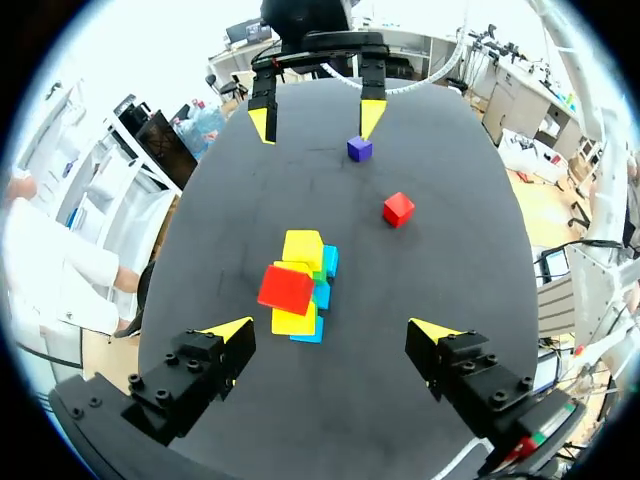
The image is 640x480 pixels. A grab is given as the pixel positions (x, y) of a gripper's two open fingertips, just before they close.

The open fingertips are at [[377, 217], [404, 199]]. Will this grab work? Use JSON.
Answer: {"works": true}

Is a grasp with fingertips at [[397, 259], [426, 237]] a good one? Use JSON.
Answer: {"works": false, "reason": "misses"}

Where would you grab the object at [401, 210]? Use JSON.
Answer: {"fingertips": [[376, 220], [417, 211]]}

